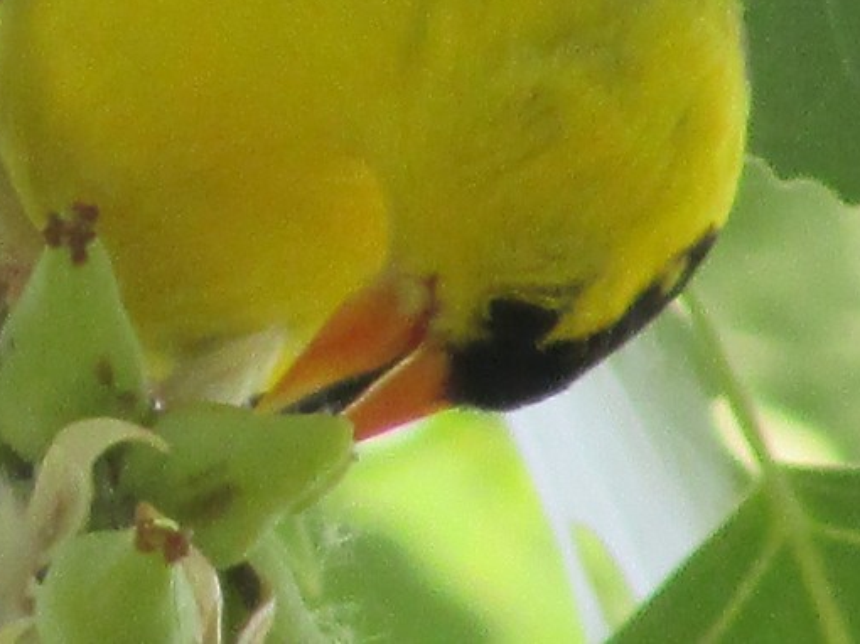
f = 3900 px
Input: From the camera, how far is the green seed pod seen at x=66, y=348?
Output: 0.238 meters
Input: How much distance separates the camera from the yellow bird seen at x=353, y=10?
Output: 0.301 meters
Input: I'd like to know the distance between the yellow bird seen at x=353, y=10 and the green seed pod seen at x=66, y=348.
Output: 0.069 meters
